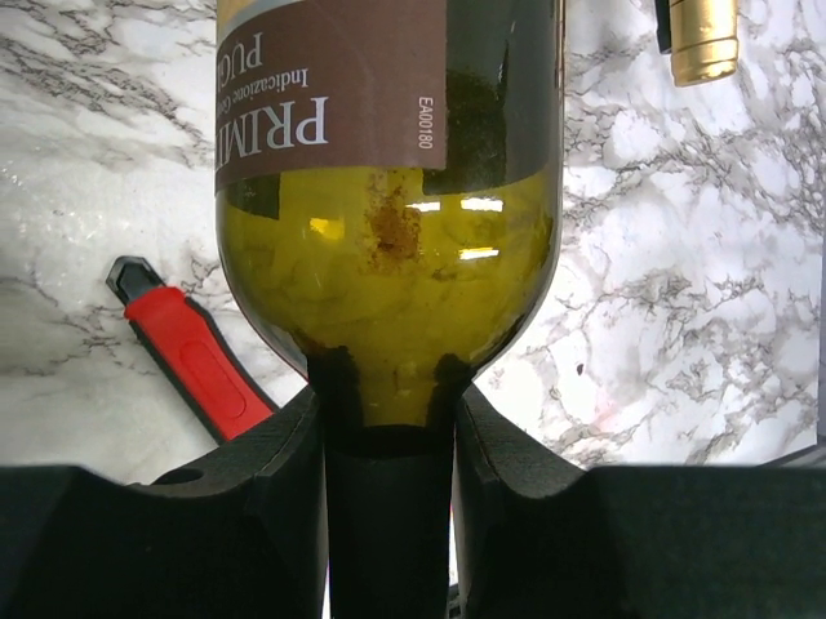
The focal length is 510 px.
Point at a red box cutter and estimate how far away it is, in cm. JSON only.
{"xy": [176, 329], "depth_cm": 23.5}
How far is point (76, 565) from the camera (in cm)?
3.8
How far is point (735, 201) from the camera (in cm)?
51.9
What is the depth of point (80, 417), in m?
0.23
